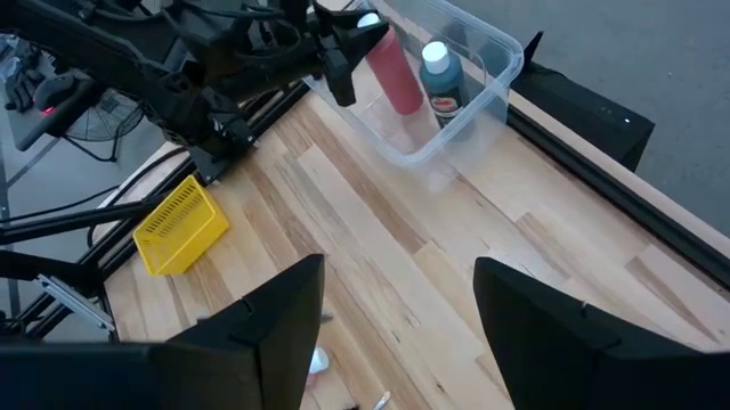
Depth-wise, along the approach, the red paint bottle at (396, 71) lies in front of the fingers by 42.1 cm.
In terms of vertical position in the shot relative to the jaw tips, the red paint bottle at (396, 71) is further up.
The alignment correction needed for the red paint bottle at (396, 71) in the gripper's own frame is 2.8 cm to the right and 5.3 cm up.
